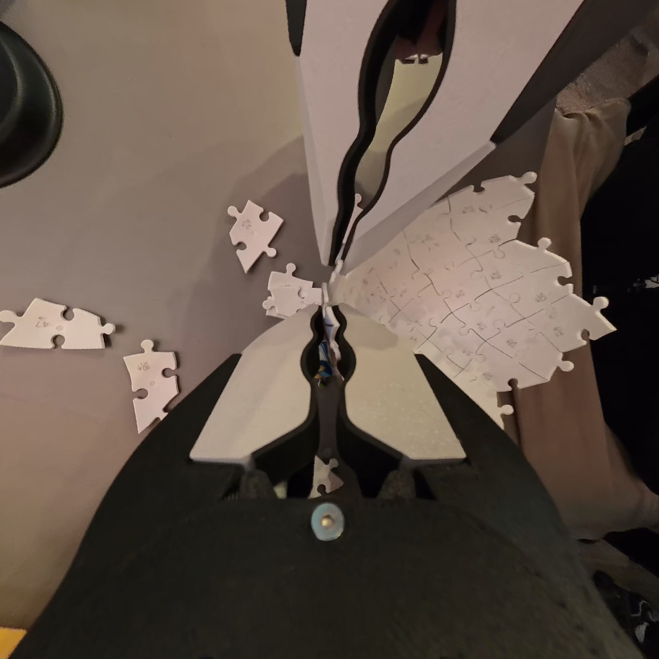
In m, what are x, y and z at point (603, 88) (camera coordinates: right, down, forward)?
(1.258, -1.110, 1.271)

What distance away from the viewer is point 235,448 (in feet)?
0.21

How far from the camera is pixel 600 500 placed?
0.813 ft

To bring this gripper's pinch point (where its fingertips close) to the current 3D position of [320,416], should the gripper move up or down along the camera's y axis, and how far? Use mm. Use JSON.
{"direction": "down", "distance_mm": 66}

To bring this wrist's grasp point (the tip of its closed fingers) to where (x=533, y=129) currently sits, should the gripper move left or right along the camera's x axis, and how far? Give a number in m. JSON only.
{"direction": "right", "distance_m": 0.172}

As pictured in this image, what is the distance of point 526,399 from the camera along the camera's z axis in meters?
0.23

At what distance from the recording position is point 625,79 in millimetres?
1315

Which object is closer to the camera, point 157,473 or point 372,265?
point 157,473

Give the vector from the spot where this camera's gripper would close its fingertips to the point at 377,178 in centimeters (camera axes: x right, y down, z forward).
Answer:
(3.3, -9.4, 4.9)

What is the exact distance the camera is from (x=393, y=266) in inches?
6.38

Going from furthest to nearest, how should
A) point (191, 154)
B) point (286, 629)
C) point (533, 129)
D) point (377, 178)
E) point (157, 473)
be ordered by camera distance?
point (533, 129) → point (377, 178) → point (191, 154) → point (157, 473) → point (286, 629)

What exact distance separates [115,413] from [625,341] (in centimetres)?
35.6

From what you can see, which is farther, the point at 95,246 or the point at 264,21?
the point at 264,21

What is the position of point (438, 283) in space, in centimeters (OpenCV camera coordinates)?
(6.5, -2.7, 16.5)

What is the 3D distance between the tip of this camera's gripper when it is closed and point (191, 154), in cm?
12.1

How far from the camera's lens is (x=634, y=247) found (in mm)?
214

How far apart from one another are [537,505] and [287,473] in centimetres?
5.5

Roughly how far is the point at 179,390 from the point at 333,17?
164 millimetres

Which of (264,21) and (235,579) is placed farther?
(264,21)

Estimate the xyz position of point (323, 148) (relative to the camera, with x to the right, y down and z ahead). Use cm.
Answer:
(-0.2, -5.6, 8.6)

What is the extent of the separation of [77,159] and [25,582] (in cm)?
21.0

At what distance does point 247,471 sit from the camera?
0.06 m

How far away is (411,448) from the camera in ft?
0.21

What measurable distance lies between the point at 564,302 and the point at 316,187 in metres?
0.14

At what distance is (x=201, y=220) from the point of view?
160 millimetres

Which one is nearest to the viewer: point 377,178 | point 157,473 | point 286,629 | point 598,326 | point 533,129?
point 286,629

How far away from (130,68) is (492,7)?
0.606ft
